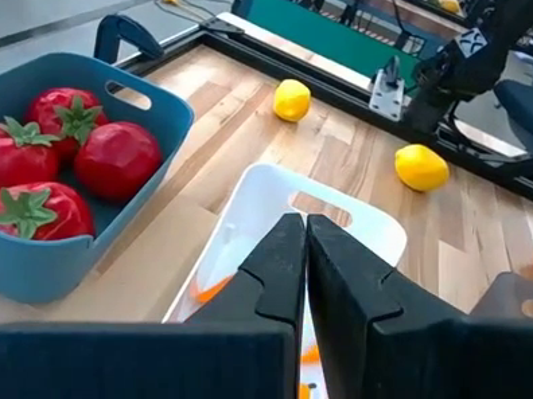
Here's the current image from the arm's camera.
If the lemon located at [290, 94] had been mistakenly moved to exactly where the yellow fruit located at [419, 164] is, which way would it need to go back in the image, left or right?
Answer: left
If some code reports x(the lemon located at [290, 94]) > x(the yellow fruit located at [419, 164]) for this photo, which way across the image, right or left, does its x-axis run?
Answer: left
